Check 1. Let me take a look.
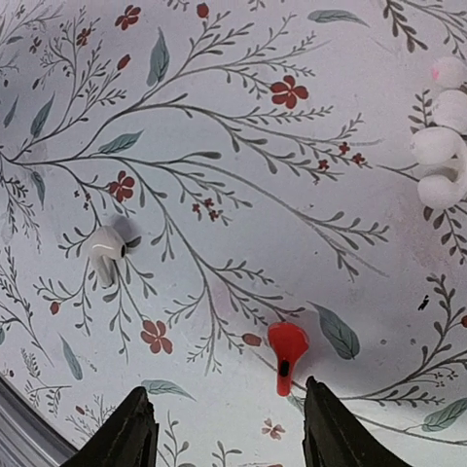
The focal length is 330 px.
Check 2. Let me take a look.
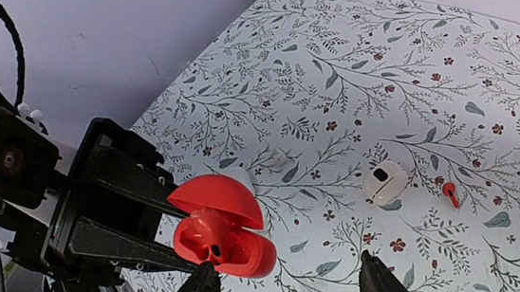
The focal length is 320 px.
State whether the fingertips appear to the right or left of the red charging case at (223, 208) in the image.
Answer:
Right
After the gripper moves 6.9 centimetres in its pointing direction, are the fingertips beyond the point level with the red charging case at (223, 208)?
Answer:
Yep
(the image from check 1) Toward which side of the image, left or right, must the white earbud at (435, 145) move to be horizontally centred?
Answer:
Left
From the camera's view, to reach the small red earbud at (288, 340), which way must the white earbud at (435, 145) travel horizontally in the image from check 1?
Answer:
Left
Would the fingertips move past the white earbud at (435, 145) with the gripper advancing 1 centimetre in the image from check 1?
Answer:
Nope
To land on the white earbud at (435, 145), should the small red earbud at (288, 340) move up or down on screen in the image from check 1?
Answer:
Up
